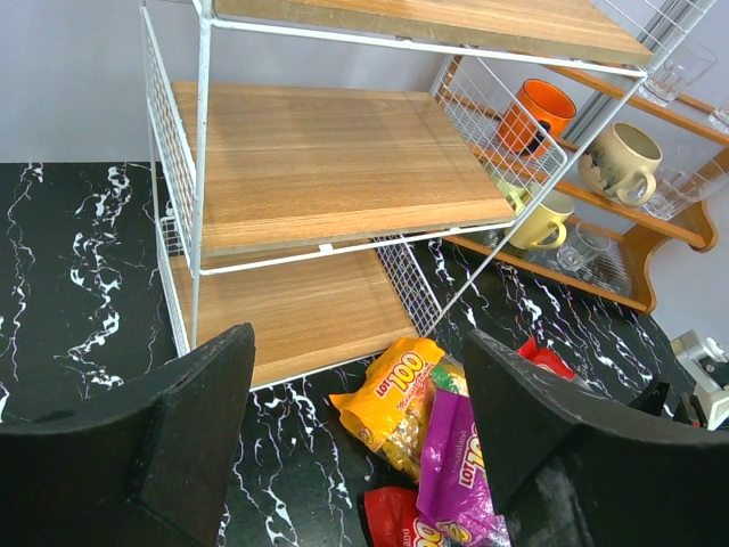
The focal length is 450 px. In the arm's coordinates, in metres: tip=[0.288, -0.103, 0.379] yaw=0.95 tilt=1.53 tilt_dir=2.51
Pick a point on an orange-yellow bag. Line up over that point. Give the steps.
Orange-yellow bag: pixel (385, 413)
Going straight down, the gripper lands at: (247, 520)
Error right in the picture ≈ 0.121 m
Error up in the picture ≈ 0.099 m
Picture right, in the arm's axes = (cos(yaw), sin(yaw)) = (cos(0.95), sin(0.95)) = (0.582, 0.813)
Picture up, in the arm's axes = (-sin(yaw), cos(yaw)) = (-0.813, 0.582)
Move = error right × picture right + error up × picture up = 0.121 × (0.582, 0.813) + 0.099 × (-0.813, 0.582) = (-0.010, 0.156) m
Goal = tip + move = (0.288, -0.103) + (-0.010, 0.156) = (0.278, 0.053) m
Distance to move = √((-0.010)² + 0.156²) = 0.156 m
Lined up before the move (within 0.02 m)? 0.156 ≥ 0.02, so no
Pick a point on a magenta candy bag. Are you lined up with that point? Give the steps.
Magenta candy bag: pixel (453, 496)
Going straight down, the gripper lands at: (247, 520)
Error right in the picture ≈ 0.168 m
Error up in the picture ≈ 0.012 m
Picture right, in the arm's axes = (cos(yaw), sin(yaw)) = (cos(0.95), sin(0.95)) = (0.582, 0.813)
Picture up, in the arm's axes = (-sin(yaw), cos(yaw)) = (-0.813, 0.582)
Move = error right × picture right + error up × picture up = 0.168 × (0.582, 0.813) + 0.012 × (-0.813, 0.582) = (0.088, 0.144) m
Goal = tip + move = (0.288, -0.103) + (0.088, 0.144) = (0.376, 0.041) m
Distance to move = √(0.088² + 0.144²) = 0.169 m
Lined up (within 0.02 m)? 0.169 ≥ 0.02, so no
